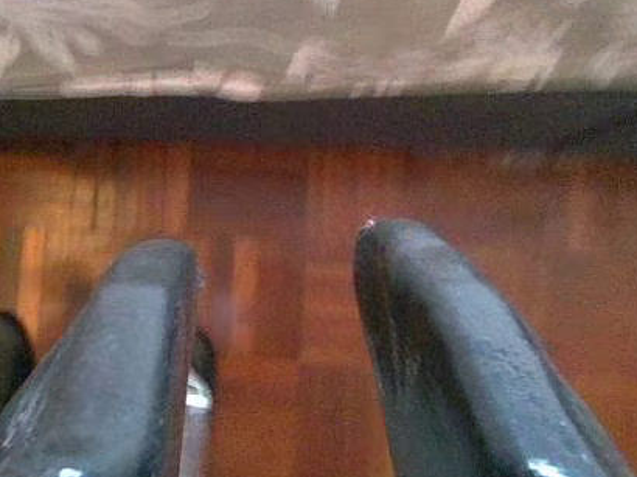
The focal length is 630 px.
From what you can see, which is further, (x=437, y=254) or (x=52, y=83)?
(x=52, y=83)

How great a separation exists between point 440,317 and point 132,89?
1.335 ft

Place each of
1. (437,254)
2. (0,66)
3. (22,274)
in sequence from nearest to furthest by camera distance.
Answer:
(437,254)
(0,66)
(22,274)

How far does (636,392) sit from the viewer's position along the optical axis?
737 millimetres

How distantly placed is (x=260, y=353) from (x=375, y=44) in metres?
0.40

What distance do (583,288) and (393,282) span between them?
0.70 metres

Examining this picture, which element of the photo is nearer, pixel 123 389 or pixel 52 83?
pixel 123 389

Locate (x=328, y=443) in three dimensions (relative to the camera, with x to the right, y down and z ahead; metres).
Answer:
(0.008, 0.228, 0.695)

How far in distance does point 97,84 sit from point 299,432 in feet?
1.45

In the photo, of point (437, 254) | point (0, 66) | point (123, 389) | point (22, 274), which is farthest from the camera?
point (22, 274)

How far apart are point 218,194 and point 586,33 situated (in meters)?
0.41

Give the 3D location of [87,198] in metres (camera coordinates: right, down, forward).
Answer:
(-0.260, -0.045, 0.667)

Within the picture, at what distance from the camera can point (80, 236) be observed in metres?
0.67

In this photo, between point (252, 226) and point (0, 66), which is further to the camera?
point (252, 226)

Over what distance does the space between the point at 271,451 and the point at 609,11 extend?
537 mm

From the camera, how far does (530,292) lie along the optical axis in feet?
2.35

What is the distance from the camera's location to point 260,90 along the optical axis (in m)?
0.45

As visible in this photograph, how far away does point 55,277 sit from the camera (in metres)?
0.66

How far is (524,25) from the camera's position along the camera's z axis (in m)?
0.38

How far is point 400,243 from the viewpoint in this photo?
90mm

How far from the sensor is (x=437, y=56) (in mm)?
412

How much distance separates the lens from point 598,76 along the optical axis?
0.46 m

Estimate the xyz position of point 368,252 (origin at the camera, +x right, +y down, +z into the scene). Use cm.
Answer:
(0.7, 0.2, 9.7)
